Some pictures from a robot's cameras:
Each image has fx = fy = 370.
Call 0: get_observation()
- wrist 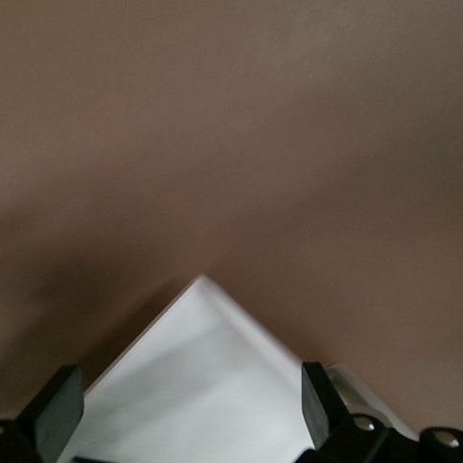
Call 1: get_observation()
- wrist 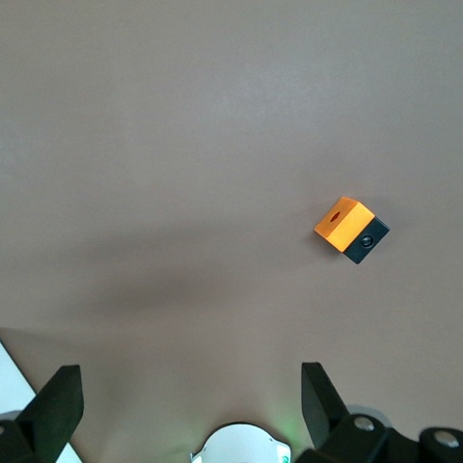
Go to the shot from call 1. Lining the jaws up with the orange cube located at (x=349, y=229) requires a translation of 20.7 cm right and 2.2 cm up.
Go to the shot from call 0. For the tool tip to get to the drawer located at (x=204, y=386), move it 0.2 cm right, 8.8 cm down and 14.3 cm forward.
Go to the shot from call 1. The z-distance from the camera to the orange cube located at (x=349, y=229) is 54.0 cm.
